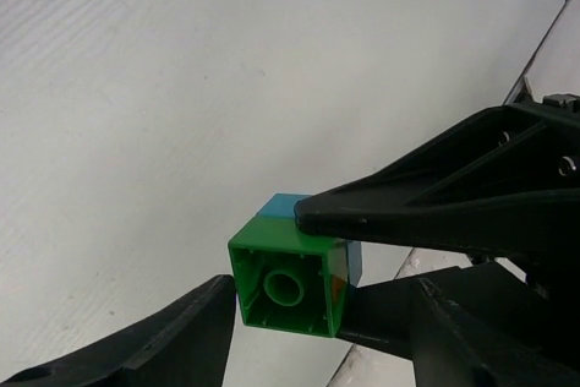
Operator: Lateral shift needed to align the end effector with the green brick? Tell me briefly.
Robot: It's 0.8 cm to the left.
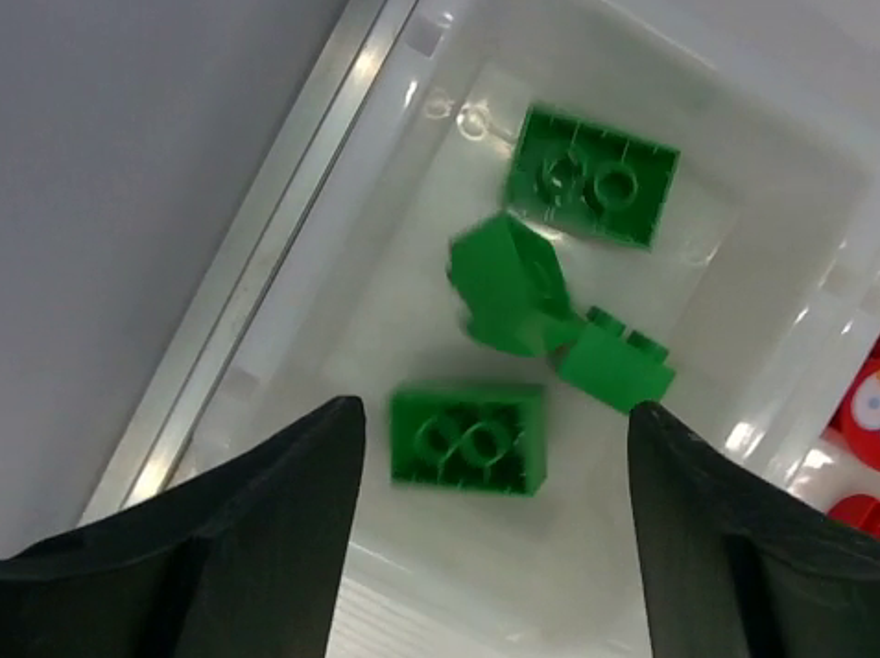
Operator: Lateral shift needed to align the end effector with the green brick near column 475, row 435? Tell me briefly.
Robot: It's 0.8 cm to the left.
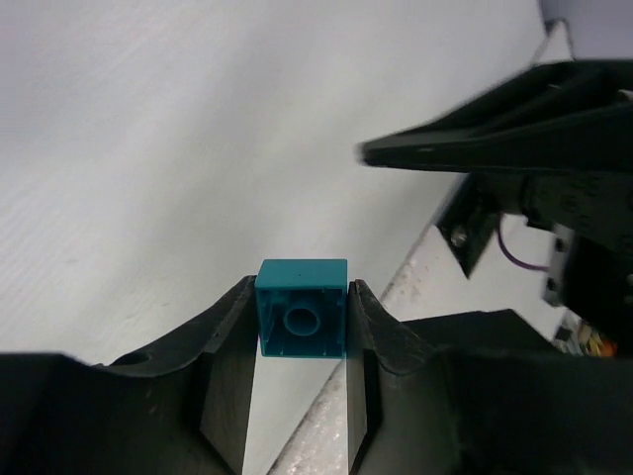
Operator: Lateral shift needed to align the end effector with the blue brick? Tell me briefly.
Robot: It's 0.2 cm to the right.
